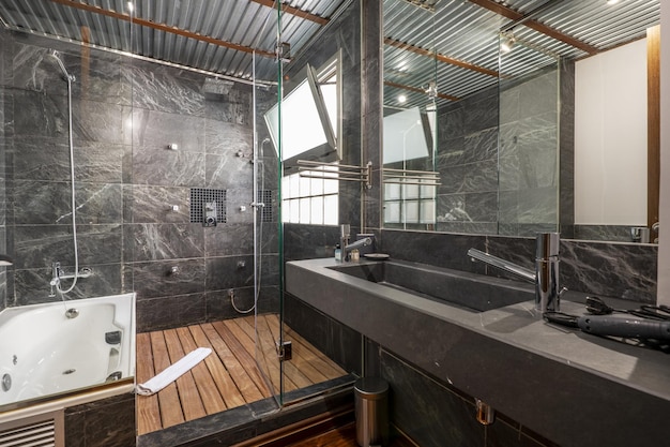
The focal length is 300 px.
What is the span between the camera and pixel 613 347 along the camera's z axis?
0.56 m

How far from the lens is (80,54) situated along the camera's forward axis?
7.84 feet

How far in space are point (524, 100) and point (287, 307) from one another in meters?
1.55

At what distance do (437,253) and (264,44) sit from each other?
1.91 meters

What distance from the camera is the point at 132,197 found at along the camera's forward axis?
2.86 metres

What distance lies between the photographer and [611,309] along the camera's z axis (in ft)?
2.36

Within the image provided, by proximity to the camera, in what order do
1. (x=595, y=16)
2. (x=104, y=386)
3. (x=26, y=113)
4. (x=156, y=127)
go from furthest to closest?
(x=156, y=127)
(x=26, y=113)
(x=104, y=386)
(x=595, y=16)

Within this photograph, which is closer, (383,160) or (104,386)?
(104,386)

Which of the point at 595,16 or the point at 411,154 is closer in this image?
the point at 595,16

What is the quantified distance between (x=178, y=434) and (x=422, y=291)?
4.39 ft

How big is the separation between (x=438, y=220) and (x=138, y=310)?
9.82 ft

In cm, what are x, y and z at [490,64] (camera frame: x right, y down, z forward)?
(70, -72, 134)

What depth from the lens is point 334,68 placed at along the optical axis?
2.11 meters

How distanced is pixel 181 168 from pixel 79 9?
55.0 inches

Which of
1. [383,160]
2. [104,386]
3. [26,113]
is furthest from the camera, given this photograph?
[26,113]

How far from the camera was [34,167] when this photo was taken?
225 centimetres

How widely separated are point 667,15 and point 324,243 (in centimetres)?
163

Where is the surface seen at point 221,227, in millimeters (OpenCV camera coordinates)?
(-1282, 48, 3330)

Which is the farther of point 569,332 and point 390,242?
point 390,242

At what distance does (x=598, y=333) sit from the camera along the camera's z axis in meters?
0.61

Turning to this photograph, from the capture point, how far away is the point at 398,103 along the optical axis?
1791 mm

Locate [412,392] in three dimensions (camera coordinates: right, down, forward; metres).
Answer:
(0.40, 0.86, 1.51)

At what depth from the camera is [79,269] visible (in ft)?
7.69
